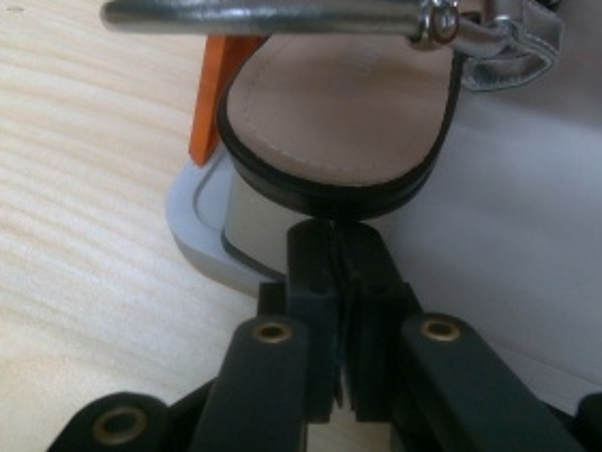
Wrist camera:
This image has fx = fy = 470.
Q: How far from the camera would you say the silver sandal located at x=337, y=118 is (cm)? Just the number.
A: 11.4
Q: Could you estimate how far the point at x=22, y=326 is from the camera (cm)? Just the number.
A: 14.2
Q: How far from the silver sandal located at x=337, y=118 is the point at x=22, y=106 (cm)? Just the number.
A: 15.0
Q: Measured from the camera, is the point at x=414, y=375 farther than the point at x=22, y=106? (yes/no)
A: no
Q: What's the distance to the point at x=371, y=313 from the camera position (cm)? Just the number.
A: 7.7
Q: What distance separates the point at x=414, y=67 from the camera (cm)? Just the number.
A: 11.8
